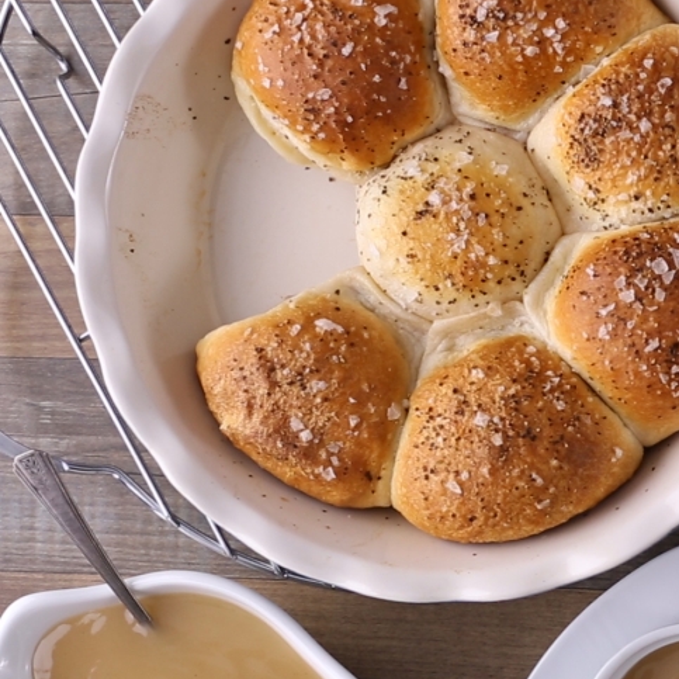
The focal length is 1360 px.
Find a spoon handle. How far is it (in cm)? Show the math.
Location: (73, 522)
Opposite edges: (21, 453), (146, 624)
Apparent size = √((146 − 21)² + (624 − 453)²) = 212 px
True size ≈ 7.5 cm
Depth = focal length × true size / apparent size = 1360 × 7.5 / 212 = 48.1 cm
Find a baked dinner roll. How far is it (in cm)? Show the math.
Location: (505, 436)
Opposite edges: (421, 383), (603, 498)
Apparent size = √((603 − 421)² + (498 − 383)²) = 215 px
True size ≈ 7.0 cm
Depth = focal length × true size / apparent size = 1360 × 7.0 / 215 = 44.3 cm
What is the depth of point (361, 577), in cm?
45.1
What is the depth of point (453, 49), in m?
0.45
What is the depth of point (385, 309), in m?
0.47
